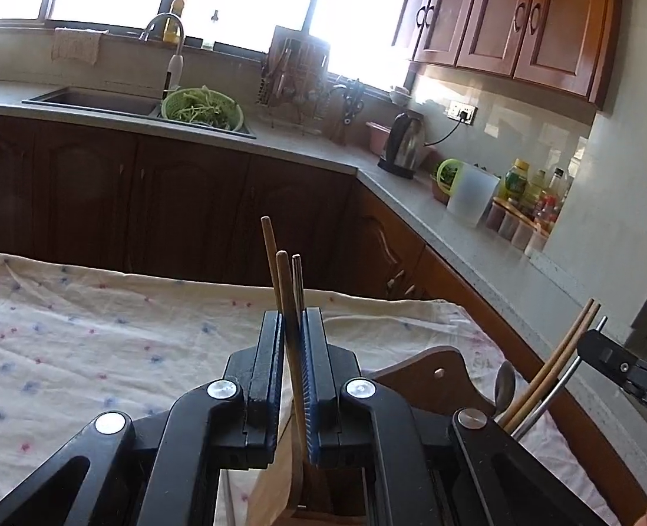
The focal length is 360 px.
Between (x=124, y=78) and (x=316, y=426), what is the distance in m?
1.621

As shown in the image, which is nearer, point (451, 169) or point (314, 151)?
point (451, 169)

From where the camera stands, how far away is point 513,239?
3.233ft

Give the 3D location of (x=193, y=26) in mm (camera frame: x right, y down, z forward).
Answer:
(-559, -1041, 1290)

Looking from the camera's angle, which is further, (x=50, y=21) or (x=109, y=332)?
(x=50, y=21)

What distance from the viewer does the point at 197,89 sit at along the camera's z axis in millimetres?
1195

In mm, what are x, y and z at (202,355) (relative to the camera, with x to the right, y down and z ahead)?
(-124, 99, 359)

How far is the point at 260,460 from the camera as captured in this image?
0.228 ft

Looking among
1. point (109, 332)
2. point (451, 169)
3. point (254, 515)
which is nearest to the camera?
point (254, 515)

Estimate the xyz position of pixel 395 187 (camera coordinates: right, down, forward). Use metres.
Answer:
(0.227, -0.232, 1.103)

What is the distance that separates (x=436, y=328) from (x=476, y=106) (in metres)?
1.265

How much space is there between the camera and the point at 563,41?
2.328ft

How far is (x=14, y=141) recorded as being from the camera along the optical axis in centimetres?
77.1

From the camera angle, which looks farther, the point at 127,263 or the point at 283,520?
the point at 127,263

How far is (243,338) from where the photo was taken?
0.397m

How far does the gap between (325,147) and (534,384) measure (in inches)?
49.29

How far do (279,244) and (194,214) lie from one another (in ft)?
1.021

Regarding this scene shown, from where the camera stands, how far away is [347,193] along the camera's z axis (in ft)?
4.035

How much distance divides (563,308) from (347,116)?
1156mm

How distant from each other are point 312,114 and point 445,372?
142.8cm

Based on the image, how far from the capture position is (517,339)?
1.895 feet

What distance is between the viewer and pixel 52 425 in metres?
0.218

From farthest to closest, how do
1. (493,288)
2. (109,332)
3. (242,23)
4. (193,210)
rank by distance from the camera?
(242,23) → (193,210) → (493,288) → (109,332)
